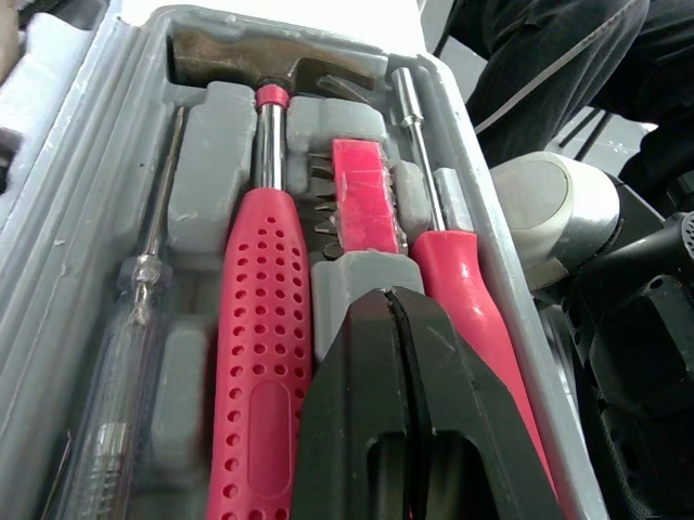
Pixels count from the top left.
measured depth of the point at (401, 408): 5.9 centimetres
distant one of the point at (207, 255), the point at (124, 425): the point at (207, 255)
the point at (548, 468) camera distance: 9.2 centimetres
